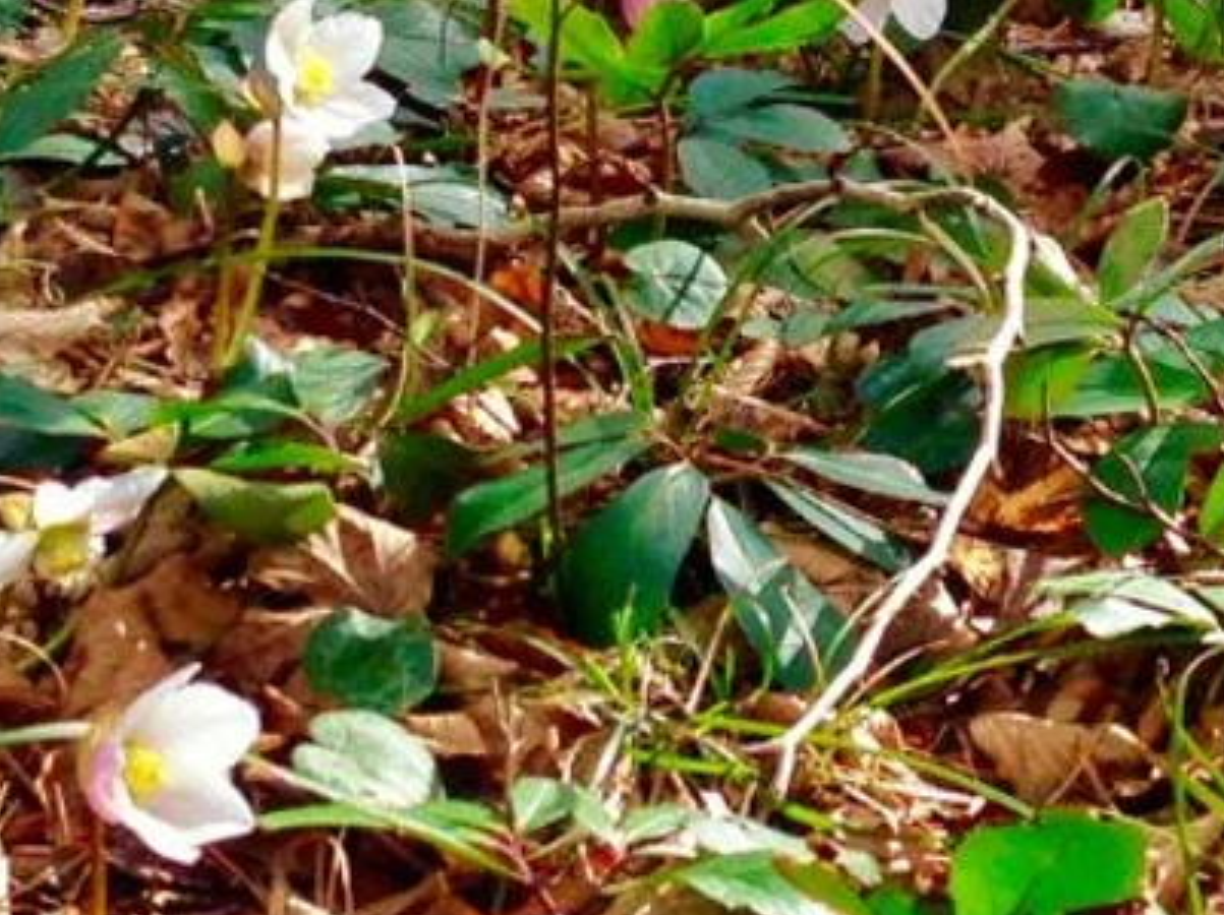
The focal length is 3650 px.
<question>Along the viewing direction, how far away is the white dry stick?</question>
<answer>The camera is separated from the white dry stick by 116.7 centimeters.</answer>
